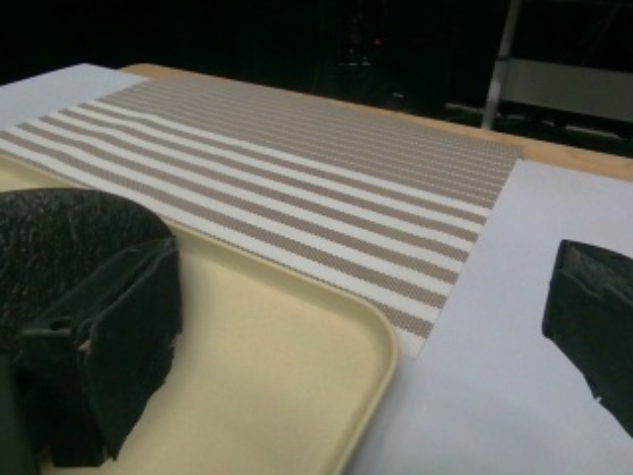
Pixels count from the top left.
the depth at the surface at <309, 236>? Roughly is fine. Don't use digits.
Twenty-eight centimetres.
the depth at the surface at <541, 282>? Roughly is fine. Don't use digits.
Twenty-five centimetres.
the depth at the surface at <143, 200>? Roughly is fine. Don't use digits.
Thirty-two centimetres.
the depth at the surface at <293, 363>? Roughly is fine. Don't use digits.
Twenty centimetres.
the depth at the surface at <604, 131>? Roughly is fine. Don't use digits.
One hundred eighty-one centimetres.
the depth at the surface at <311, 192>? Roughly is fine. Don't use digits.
Thirty-three centimetres.
